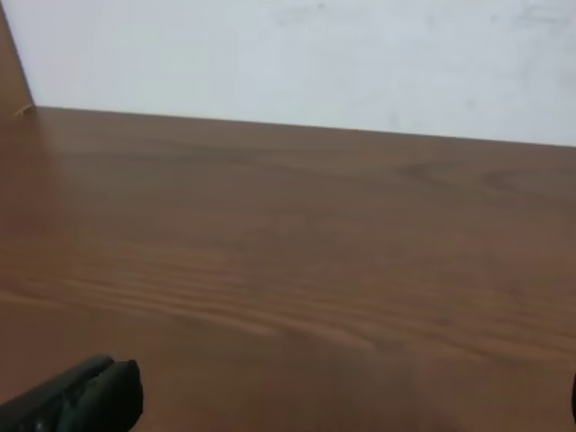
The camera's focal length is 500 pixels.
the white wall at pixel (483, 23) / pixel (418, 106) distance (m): 0.12
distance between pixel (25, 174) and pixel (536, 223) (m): 0.51
